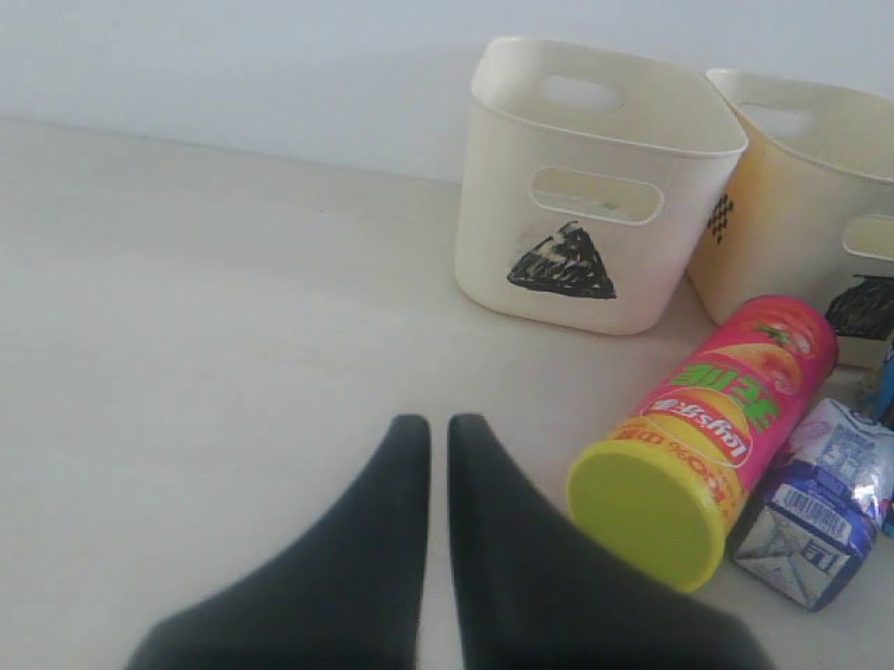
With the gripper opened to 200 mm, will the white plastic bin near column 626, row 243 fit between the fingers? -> yes
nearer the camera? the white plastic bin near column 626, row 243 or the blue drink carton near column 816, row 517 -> the blue drink carton
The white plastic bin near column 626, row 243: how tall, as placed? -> 145 mm
